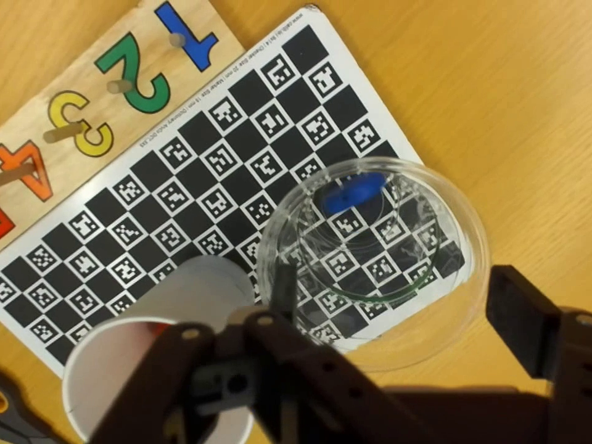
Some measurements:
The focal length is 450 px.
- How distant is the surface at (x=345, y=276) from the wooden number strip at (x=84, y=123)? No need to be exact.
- Somewhere around 188 millimeters.
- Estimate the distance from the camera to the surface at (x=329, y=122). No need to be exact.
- Roughly 272 millimeters.
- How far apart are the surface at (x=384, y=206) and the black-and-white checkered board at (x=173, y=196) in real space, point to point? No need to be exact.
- Estimated: 134 millimeters.
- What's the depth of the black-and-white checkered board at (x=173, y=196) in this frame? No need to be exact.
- 291 millimeters from the camera.
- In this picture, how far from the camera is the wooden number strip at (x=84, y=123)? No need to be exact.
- Roughly 276 millimeters from the viewpoint.
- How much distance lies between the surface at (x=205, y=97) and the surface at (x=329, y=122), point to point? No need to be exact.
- approx 76 millimeters
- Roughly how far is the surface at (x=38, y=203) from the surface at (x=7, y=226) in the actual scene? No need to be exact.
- Roughly 29 millimeters in a straight line.
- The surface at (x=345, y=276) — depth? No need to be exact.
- The depth is 302 millimeters.
